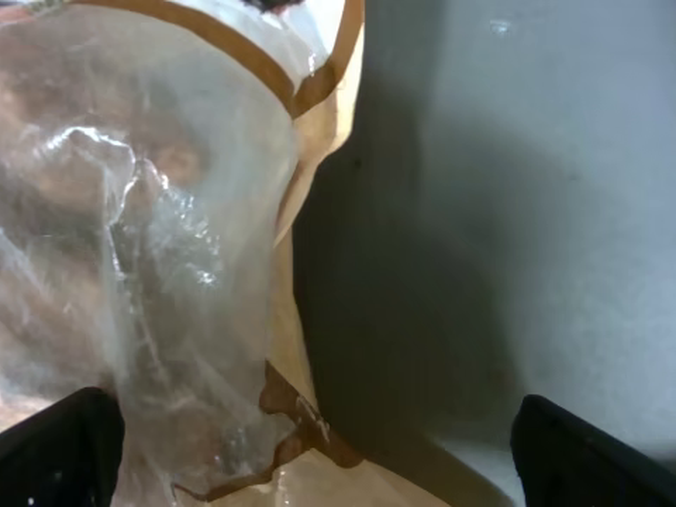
Say whether the point at (309, 347) sits closer to the lens than the point at (124, 238) does.
Answer: Nope.
I need to know: is the point at (448, 368) nearer the camera than the point at (185, 79) is?
Answer: Nope.
I'm wondering how far the point at (448, 368) is from the point at (593, 473). No need to be exact.
Answer: 44mm.
Looking at this photo, what's the depth of the point at (593, 473)? No need to be exact.
Answer: 73mm.
Along the viewing direction, how far away is the point at (316, 365)? No need to be exact.
Answer: 116mm.
